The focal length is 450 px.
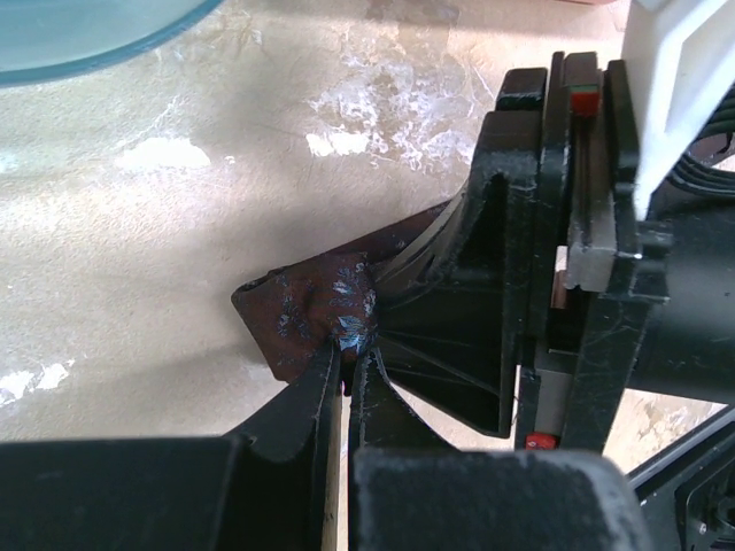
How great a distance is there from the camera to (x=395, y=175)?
20.5 cm

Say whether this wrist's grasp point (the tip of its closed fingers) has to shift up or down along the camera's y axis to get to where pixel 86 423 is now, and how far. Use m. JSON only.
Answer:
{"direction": "down", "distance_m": 0.026}

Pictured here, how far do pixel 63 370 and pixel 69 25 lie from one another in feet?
0.377

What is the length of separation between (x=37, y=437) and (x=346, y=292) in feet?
0.382

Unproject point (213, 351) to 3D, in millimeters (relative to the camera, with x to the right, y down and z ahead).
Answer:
(-63, 28, 173)

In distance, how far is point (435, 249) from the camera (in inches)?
4.82

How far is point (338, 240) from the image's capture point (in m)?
0.194

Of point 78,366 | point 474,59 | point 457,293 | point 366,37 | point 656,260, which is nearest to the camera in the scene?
point 656,260

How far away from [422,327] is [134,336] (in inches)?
4.00

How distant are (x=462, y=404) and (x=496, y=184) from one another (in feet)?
0.288

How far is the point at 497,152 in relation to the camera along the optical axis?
0.085m

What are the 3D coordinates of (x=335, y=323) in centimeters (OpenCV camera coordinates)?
(-1.1, 1.3, 12.8)

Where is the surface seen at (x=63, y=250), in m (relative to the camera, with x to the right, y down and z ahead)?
(-0.102, -0.009, 0.145)

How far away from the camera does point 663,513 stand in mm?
368

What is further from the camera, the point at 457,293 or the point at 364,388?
the point at 457,293

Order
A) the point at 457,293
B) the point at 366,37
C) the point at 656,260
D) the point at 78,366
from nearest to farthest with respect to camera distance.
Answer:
1. the point at 656,260
2. the point at 457,293
3. the point at 78,366
4. the point at 366,37

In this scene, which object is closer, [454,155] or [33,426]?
[33,426]

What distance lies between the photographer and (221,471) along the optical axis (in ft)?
0.107

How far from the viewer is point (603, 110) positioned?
0.099m

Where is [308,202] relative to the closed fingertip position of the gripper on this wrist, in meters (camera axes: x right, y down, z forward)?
(-0.019, -0.056, 0.037)

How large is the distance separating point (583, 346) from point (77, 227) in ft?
0.506

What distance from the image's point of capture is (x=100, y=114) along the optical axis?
146mm

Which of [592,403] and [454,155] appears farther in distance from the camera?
[454,155]

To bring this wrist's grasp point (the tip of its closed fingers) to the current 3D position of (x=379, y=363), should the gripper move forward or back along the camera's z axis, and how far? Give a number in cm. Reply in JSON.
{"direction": "back", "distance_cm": 2.4}

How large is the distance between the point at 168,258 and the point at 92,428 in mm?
65

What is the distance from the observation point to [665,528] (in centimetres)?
37.2

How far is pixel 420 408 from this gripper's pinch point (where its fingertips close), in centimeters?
9.7
